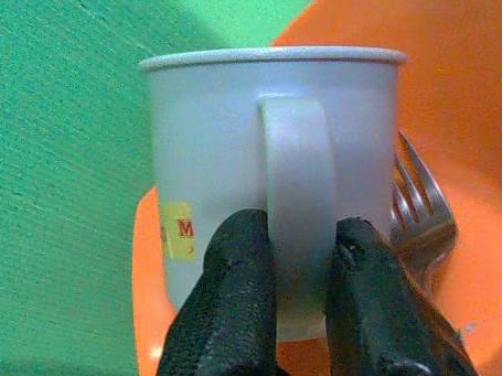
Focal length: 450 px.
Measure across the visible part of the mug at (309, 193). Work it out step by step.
Real size ~ 5.8 cm
Edges: (159, 193), (391, 193)
Size in the image = 391 - 159 = 232 px
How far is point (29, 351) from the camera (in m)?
0.20
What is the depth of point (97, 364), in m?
0.21
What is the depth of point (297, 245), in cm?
8.4
